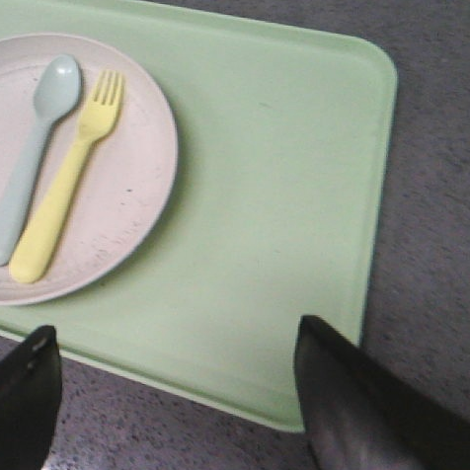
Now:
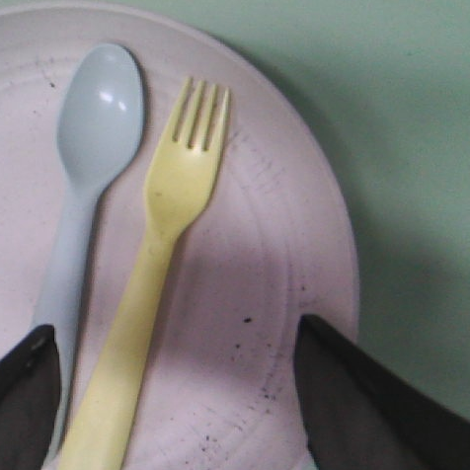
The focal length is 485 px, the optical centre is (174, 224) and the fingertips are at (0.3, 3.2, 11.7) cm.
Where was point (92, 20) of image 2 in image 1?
[57, 43]
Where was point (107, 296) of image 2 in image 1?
[50, 178]
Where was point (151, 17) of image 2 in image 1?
[85, 41]
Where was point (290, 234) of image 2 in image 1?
[153, 146]
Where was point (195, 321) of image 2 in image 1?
[99, 191]
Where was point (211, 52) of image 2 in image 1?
[116, 56]
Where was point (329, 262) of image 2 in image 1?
[170, 158]
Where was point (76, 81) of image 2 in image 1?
[46, 72]
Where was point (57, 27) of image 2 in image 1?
[40, 48]
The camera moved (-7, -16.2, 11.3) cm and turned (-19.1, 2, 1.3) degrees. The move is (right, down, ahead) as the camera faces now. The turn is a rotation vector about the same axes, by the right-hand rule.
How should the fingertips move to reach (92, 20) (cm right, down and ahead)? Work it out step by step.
Match in image 1: (57, 43)
Lens distortion: small
Without the rotation = (57, 43) rotated by (19.1, -2, -1.3) degrees = (4, -176)
Parallax in y = -176 − 20 = -196 px
Pixels from centre = -176 − 224 = -400 px
Depth = (focal length × move down − pixels from centre × move ahead) / parallax = (485 × (-16.2) − (-400) × 11.3) / (-196) = (-7857 − (-4520)) / (-196) = -3337 / (-196) = 17.0 cm
Right of the camera = (x − centre x) × depth / focal length = (92 − 174) × 17.0 / 485 = -2.9 cm
Down from the camera = (y − centre y) × depth / focal length = (20 − 224) × 17.0 / 485 = -7.2 cm
From the fingertips = (right, down, depth) − fingertips = (-2.9, -7.2, 17.0) − (0.3, 3.2, 11.7) = (-3.2, -10.4, 5.3) cm
Is that point where the fingertips would close? no
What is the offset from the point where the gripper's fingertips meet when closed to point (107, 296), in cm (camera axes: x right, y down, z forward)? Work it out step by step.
Match in image 1: (50, 178)
Lens distortion: small
Without the rotation = (50, 178) rotated by (19.1, -2, -1.3) degrees = (16, 5)
Parallax in y = 5 − 296 = -291 px
Pixels from centre = 5 − 224 = -219 px
Depth = (focal length × move down − pixels from centre × move ahead) / parallax = (485 × (-16.2) − (-219) × 11.3) / (-291) = (-7857 − (-2474.7)) / (-291) = -5382.3 / (-291) = 18.5 cm
Right of the camera = (x − centre x) × depth / focal length = (107 − 174) × 18.5 / 485 = -2.6 cm
Down from the camera = (y − centre y) × depth / focal length = (296 − 224) × 18.5 / 485 = 2.7 cm
From the fingertips = (right, down, depth) − fingertips = (-2.6, 2.7, 18.5) − (0.3, 3.2, 11.7) = (-2.9, -0.5, 6.8) cm
Is that point where the fingertips would close? no
